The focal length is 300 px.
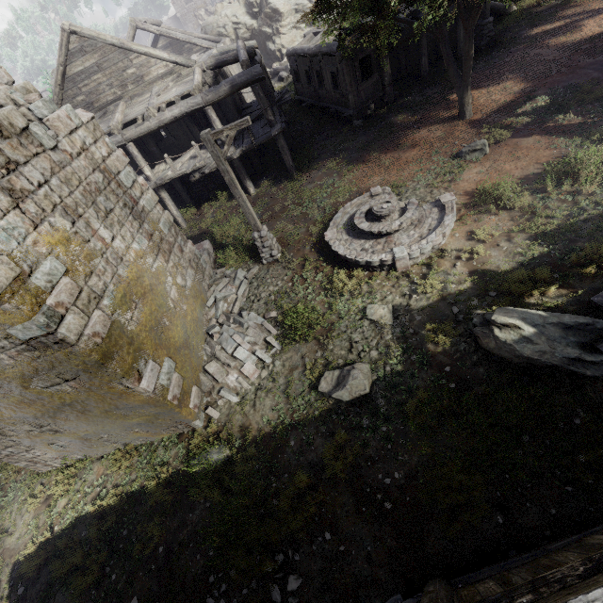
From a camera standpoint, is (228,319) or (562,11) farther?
(562,11)

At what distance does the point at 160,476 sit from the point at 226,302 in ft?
18.1

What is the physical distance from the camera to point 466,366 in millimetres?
6609

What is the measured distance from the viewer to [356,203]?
11.4m

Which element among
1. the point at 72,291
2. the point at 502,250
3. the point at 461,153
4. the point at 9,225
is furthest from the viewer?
the point at 461,153

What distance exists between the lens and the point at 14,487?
9594mm

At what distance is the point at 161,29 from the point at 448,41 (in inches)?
749

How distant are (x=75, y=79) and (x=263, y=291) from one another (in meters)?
14.3

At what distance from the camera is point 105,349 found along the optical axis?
612 centimetres

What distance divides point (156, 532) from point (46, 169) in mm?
8220

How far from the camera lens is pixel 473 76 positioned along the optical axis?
48.9ft

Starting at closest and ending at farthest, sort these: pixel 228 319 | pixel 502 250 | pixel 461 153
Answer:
pixel 502 250 < pixel 228 319 < pixel 461 153

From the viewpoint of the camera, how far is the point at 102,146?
8.05 meters

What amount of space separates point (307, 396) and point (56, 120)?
28.4 ft

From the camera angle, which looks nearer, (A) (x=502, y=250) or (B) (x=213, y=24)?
(A) (x=502, y=250)

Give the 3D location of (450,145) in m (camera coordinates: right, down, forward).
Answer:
(5.97, -6.24, 12.06)

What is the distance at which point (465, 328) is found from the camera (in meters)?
7.14

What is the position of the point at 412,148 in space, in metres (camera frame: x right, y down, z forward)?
(4.79, -6.63, 13.05)

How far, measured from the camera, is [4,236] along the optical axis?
16.3 feet

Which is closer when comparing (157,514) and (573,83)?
(157,514)

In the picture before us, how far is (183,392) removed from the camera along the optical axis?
8.01 meters

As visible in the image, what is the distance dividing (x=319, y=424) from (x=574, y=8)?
23.6m

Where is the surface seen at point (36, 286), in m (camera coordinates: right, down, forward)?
(-4.57, -0.25, 5.20)
